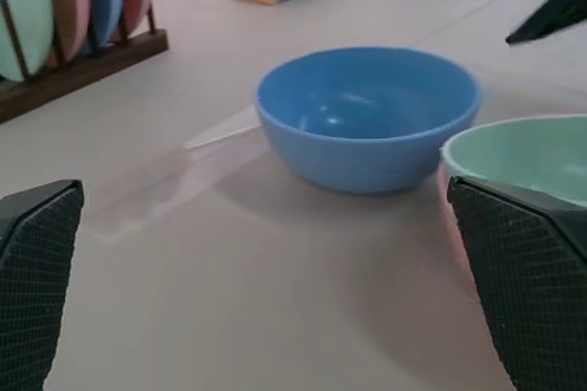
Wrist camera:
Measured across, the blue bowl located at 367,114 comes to 11.6 centimetres.
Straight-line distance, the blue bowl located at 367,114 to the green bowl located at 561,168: 13.1 centimetres.
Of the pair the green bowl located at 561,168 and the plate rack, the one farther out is the plate rack.
